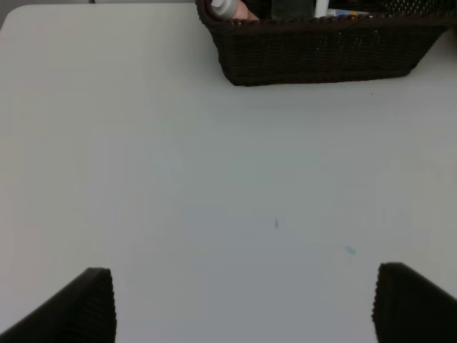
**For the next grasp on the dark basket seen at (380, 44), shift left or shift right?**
Right.

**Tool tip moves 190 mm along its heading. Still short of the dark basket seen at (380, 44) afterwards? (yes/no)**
yes

